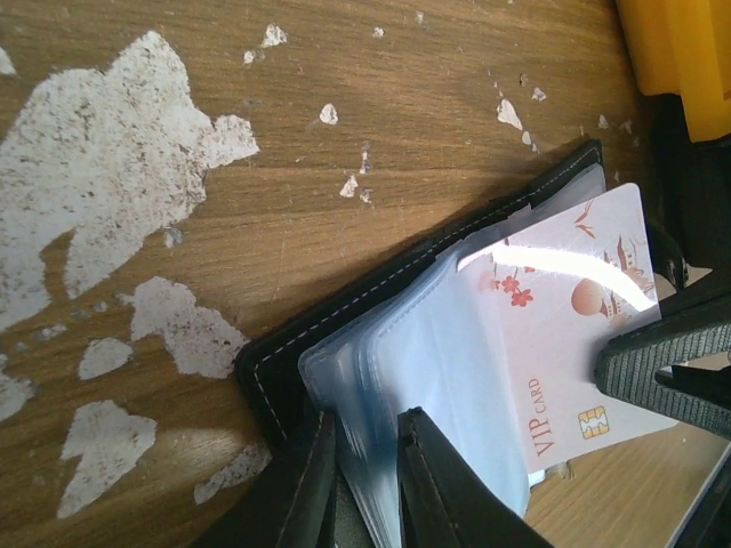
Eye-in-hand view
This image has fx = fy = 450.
Toward the yellow bin at (679, 39), does the card need to move up or down in the image? -> Up.
Would the card need to move right or left in this photo to end up aligned with the gripper? -> Left.
Left or right: which way does the card travel to reach the yellow bin at (679, 39) in this shot? -> Right.
